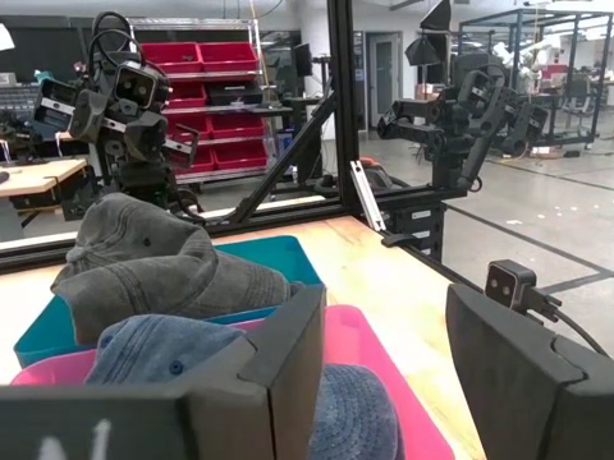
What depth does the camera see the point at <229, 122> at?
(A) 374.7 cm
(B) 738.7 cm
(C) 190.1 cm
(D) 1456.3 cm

(A) 374.7 cm

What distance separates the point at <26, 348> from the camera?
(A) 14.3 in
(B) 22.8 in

(A) 14.3 in

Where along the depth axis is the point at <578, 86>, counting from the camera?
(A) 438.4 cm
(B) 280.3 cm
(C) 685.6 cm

(A) 438.4 cm

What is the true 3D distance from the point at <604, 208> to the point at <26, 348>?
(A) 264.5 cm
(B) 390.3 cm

(B) 390.3 cm

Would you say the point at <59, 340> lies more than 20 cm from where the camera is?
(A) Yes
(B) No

(A) Yes

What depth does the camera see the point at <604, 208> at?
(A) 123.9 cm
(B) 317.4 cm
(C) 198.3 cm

(B) 317.4 cm

